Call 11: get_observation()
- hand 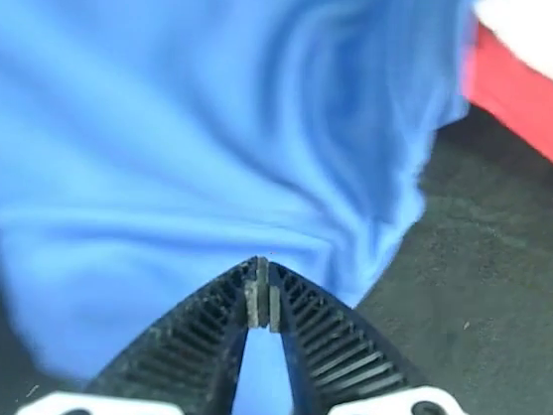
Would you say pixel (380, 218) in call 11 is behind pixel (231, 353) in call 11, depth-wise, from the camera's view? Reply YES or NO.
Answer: YES
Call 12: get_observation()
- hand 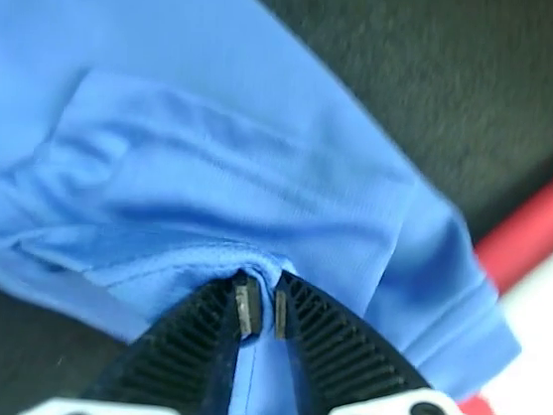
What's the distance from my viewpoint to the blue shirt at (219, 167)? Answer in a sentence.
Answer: Relative to the camera, the blue shirt at (219, 167) sits at a depth of 14.0 centimetres.
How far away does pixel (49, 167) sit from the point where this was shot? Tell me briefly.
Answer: The camera sees pixel (49, 167) at a depth of 13.7 centimetres.
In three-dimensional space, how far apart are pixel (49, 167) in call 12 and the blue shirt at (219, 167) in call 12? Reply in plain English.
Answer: Straight-line distance, pixel (49, 167) in call 12 to the blue shirt at (219, 167) in call 12: 5.1 centimetres.
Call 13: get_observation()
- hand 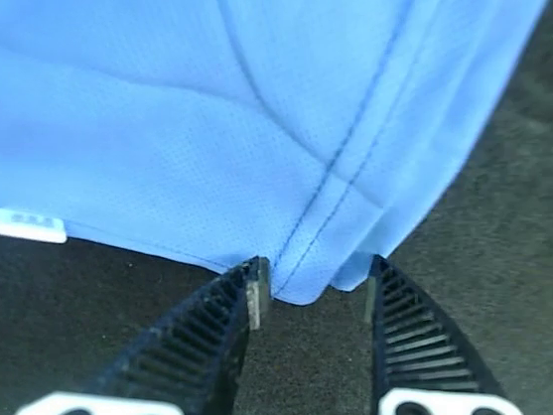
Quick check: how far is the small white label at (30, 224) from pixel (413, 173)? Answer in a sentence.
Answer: The Euclidean distance from the small white label at (30, 224) to pixel (413, 173) measures 11.2 centimetres.
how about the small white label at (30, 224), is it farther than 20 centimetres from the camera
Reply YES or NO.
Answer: NO
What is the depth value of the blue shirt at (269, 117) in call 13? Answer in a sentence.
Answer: Measured from the camera, the blue shirt at (269, 117) in call 13 is 12.5 centimetres away.
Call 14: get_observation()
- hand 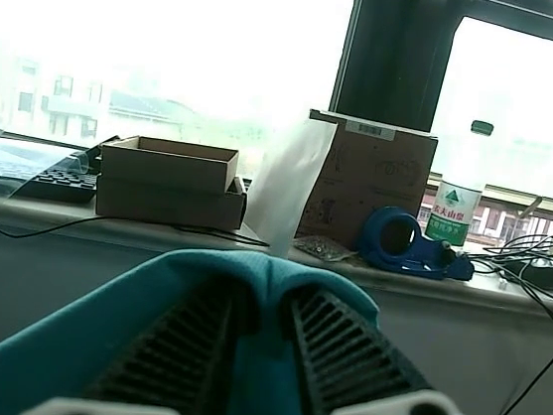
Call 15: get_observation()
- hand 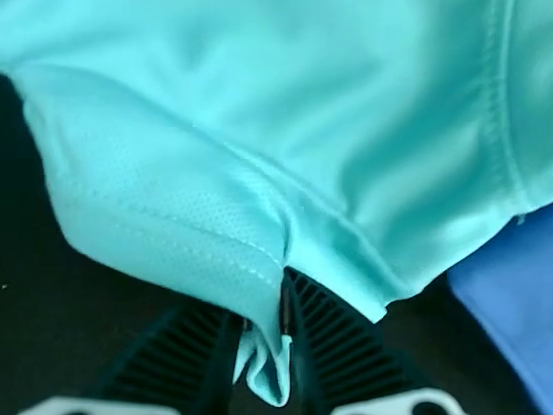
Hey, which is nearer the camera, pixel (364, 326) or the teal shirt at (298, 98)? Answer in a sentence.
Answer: Looking at pixel (364, 326) and the teal shirt at (298, 98), what sits nearer the lens is pixel (364, 326).
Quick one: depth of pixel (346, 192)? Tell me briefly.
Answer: Pixel (346, 192) sits 14.2 centimetres from the camera.
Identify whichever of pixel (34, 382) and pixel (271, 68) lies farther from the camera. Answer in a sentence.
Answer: In terms of distance to the camera, between pixel (34, 382) and pixel (271, 68) the larger belongs to pixel (34, 382).
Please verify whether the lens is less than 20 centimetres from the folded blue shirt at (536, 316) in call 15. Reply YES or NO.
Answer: YES
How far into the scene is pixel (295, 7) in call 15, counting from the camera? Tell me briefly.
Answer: Pixel (295, 7) in call 15 sits 12.9 centimetres from the camera.
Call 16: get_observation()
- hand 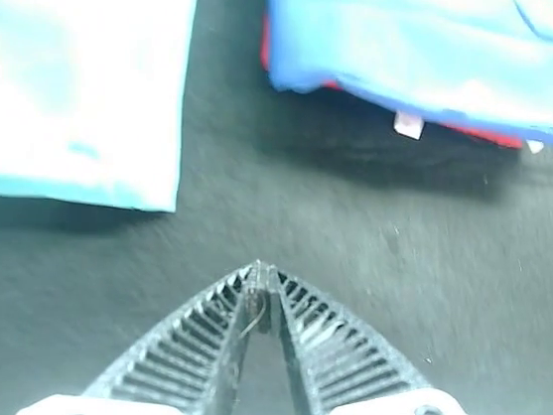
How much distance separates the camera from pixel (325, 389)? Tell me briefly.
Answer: The distance from the camera to pixel (325, 389) is 8.4 centimetres.
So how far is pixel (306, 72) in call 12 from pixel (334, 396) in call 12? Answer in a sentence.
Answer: A string stretched from pixel (306, 72) in call 12 to pixel (334, 396) in call 12 would measure 9.6 centimetres.
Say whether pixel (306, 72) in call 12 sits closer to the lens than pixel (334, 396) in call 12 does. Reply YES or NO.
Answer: NO
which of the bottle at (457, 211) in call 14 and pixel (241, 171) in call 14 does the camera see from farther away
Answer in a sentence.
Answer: Comparing how far the bottle at (457, 211) in call 14 and pixel (241, 171) in call 14 are from the camera, the farther is pixel (241, 171) in call 14.
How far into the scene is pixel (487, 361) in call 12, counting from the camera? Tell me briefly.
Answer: Pixel (487, 361) in call 12 sits 14.0 centimetres from the camera.
